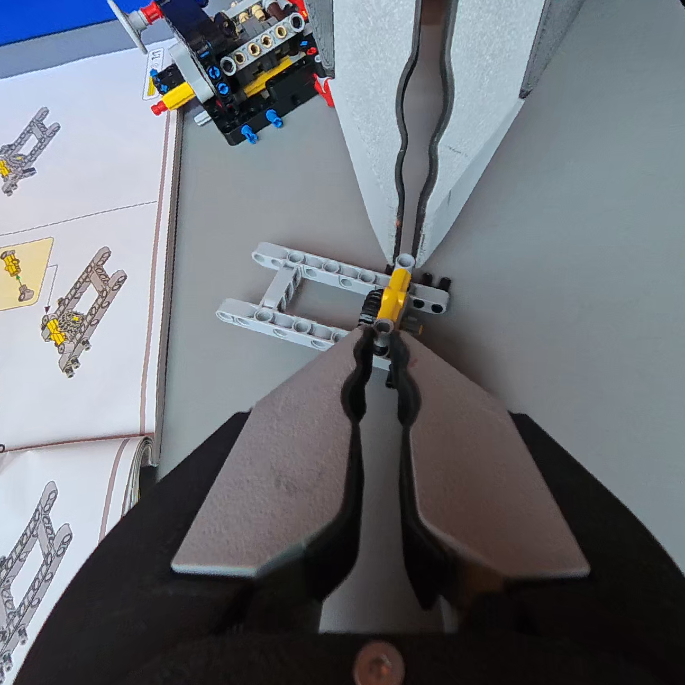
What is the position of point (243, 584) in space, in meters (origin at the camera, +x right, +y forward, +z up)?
(-0.014, 0.062, -0.036)

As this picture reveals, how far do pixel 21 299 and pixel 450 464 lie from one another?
23.8 cm

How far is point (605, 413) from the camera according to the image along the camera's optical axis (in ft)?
0.486

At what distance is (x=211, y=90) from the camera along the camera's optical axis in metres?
0.241

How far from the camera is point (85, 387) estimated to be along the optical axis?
7.92 inches

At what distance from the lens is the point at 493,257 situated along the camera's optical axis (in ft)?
0.610

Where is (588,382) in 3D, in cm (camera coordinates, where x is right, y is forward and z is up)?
(9.5, 15.4, -1.6)

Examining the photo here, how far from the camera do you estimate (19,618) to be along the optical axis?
0.158m

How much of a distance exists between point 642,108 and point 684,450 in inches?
6.55

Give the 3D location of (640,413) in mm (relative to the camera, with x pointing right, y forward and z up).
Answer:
(111, 145, -27)

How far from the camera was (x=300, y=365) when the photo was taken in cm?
18.5

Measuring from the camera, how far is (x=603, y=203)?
185 millimetres

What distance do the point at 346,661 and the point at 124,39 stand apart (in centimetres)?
38.8

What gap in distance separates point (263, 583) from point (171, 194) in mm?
223

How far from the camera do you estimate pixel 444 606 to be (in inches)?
5.26

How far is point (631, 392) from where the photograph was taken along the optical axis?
0.149 m
